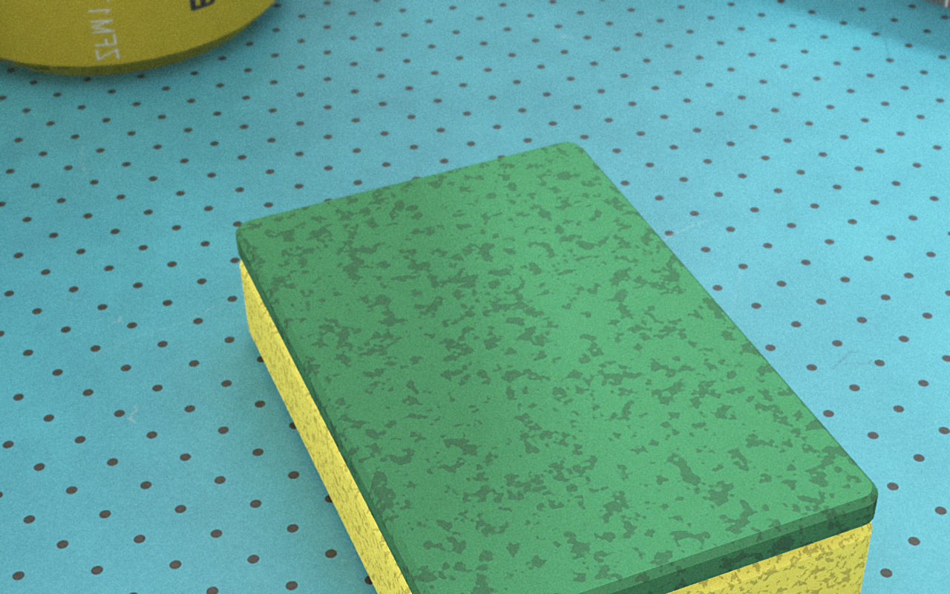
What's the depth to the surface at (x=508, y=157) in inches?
12.2in
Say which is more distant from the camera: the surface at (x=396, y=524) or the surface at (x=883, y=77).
the surface at (x=883, y=77)
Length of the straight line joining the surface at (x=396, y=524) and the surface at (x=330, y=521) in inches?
1.5in
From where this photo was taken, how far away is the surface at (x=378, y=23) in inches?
15.9in
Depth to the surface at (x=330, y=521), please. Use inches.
10.7in
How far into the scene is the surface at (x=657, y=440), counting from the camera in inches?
9.8in
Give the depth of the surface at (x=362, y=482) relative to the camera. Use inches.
9.6in
